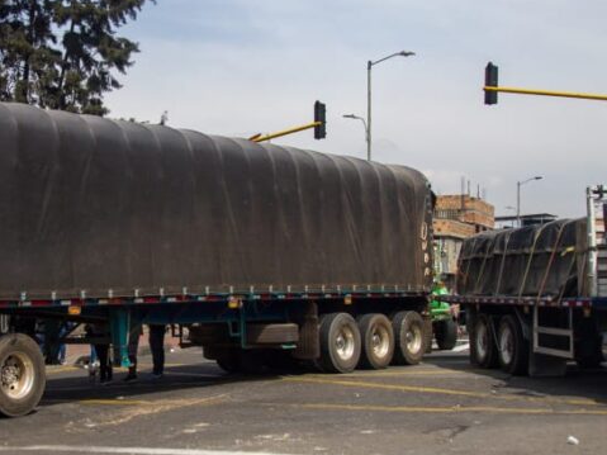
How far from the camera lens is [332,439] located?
10992mm

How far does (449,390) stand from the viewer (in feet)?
52.2

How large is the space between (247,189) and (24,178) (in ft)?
15.4

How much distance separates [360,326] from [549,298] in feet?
12.3

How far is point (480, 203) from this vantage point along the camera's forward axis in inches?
3162

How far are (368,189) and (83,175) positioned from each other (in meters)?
7.36

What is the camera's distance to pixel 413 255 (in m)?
21.3

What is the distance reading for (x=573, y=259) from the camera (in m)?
16.9

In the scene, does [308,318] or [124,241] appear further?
[308,318]

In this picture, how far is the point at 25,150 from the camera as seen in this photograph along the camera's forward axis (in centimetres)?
1322

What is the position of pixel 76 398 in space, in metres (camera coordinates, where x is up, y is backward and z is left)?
(-2.56, -15.31, 3.39)

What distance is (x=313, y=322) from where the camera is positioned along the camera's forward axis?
18743 mm

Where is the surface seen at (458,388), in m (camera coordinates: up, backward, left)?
(-2.47, -16.40, -2.33)

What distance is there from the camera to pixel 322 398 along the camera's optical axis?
1507 cm

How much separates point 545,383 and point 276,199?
17.2 feet

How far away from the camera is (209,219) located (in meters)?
16.1

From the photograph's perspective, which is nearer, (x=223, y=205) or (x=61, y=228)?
(x=61, y=228)

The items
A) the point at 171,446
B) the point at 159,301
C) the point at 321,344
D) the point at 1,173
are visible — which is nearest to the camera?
the point at 171,446

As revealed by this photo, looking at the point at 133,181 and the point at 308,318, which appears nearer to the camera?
the point at 133,181

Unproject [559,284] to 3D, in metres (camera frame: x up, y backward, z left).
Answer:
(-0.91, -17.24, -4.03)

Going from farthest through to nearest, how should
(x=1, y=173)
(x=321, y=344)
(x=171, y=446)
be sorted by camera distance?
(x=321, y=344) > (x=1, y=173) > (x=171, y=446)

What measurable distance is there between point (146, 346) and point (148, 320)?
39.6ft

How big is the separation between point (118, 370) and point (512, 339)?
7340mm
